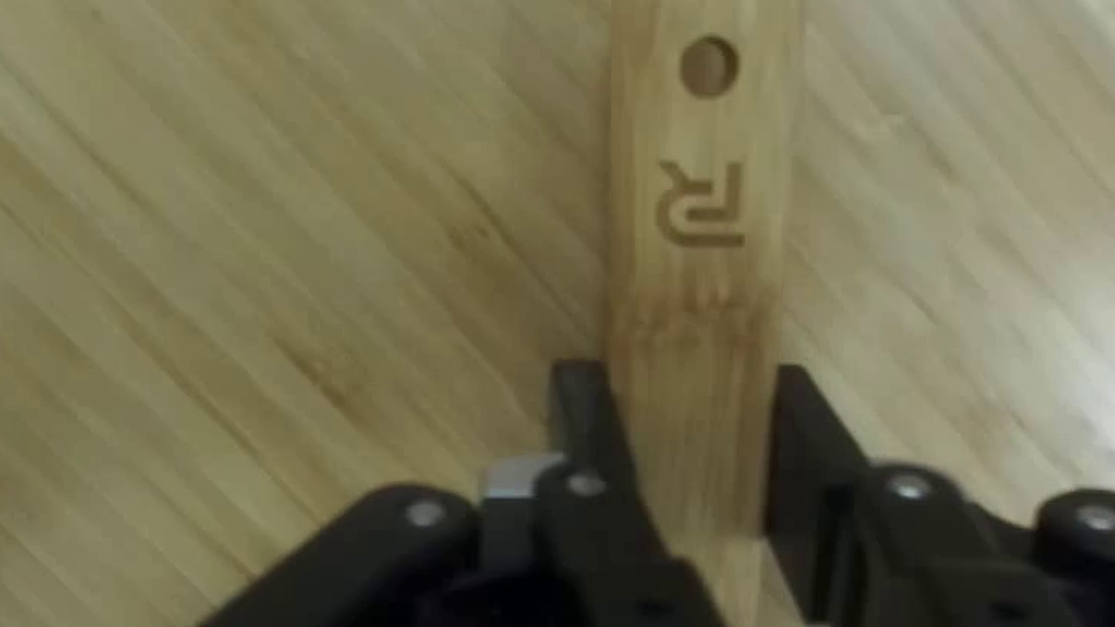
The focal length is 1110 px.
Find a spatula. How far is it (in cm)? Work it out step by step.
Position in the image: (704, 275)
Edge pixels: (608, 288), (779, 292)
Apparent span = √((779 - 608)² + (292 - 288)²) = 171 px
True span ≈ 2.3 cm
Distance = focal length × true span / apparent span = 1110 × 2.3 / 171 = 14.9 cm
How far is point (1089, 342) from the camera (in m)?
0.172
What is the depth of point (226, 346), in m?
0.172
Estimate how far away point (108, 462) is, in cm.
17.6
